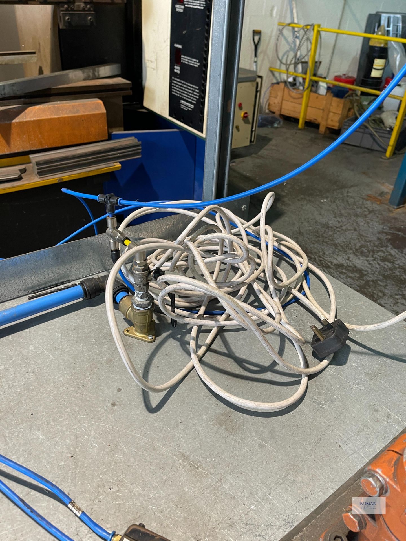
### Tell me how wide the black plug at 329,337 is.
It's about 5.0 centimeters across.

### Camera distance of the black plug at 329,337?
I'd estimate 63.1 centimeters.

